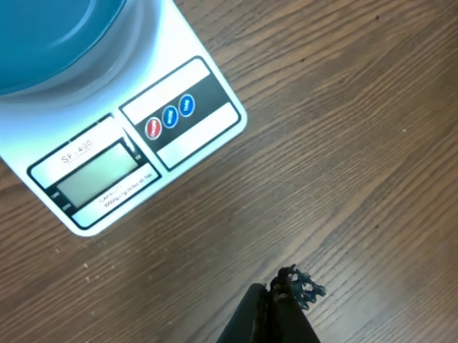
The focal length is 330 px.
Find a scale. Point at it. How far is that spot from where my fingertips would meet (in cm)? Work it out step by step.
Where the fingertips would meet: at (270, 301), depth ≈ 9.5 cm
Scale: at (100, 133), depth ≈ 22.4 cm
Ahead = object depth - fingertip depth = 22.4 - 9.5 = 12.9 cm
Right of the fingertips ≈ -11.7 cm
Down from the fingertips ≈ -6.8 cm
Distance = √(ahead² + right² + down²) = √(12.9² + (-11.7)² + (-6.8)²) = 18.7 cm
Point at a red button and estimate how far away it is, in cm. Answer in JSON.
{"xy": [154, 125], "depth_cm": 23.3}
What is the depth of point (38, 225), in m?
0.240
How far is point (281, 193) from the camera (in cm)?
27.7
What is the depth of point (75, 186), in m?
0.226
